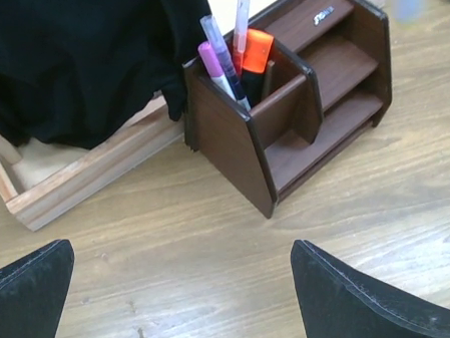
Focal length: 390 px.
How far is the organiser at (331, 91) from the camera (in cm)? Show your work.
True size ~ 22.7 cm
Edges: (207, 158), (380, 10)
Size in the image = sqrt((380 - 207)**2 + (158 - 10)**2) = 228 px
Distance = focal length * true size / size in the image = 390 * 22.7 / 228 = 38.8 cm
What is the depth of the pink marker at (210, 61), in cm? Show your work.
True size ~ 4.7 cm
Edges: (202, 43), (224, 91)
Size in the image = sqrt((224 - 202)**2 + (91 - 43)**2) = 53 px
Distance = focal length * true size / size in the image = 390 * 4.7 / 53 = 34.6 cm
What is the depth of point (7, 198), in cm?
40.7
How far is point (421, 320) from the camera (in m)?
0.074
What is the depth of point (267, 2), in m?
0.575
